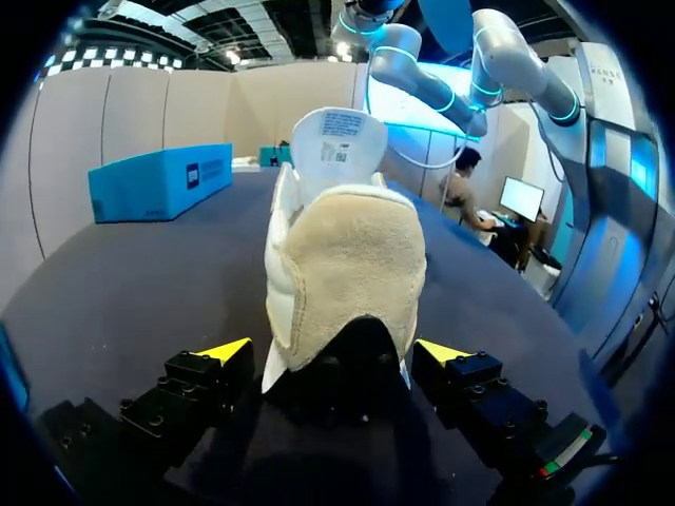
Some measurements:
Query: What distance separates the point at (497, 131) from the camera?
1. 1.66 meters
2. 0.36 meters
3. 0.77 meters
Result: 1. 1.66 meters
Query: The point at (158, 322) is how far from the camera?
1. 0.15 meters
2. 0.25 meters
Result: 1. 0.15 meters
Query: Between the point at (430, 283) and the point at (499, 342), what's the distance?
1. 0.07 meters
2. 0.11 meters
Result: 2. 0.11 meters
Query: Given 0.18 meters, is the point at (419, 252) nearer the camera than that?
1. Yes
2. No
Result: 1. Yes
Query: I want to know how far the point at (497, 131) is from the point at (462, 297).
1. 2.58 meters
2. 7.14 meters
3. 4.30 meters
4. 11.87 meters
Result: 1. 2.58 meters
Query: Please tell me the depth of the point at (462, 297) as seen from the camera.
1. 0.07 meters
2. 0.13 meters
3. 0.40 meters
4. 0.23 meters
Result: 4. 0.23 meters
Query: How much farther off is the point at (430, 283) than the point at (499, 342)?
1. 0.09 meters
2. 0.05 meters
Result: 1. 0.09 meters
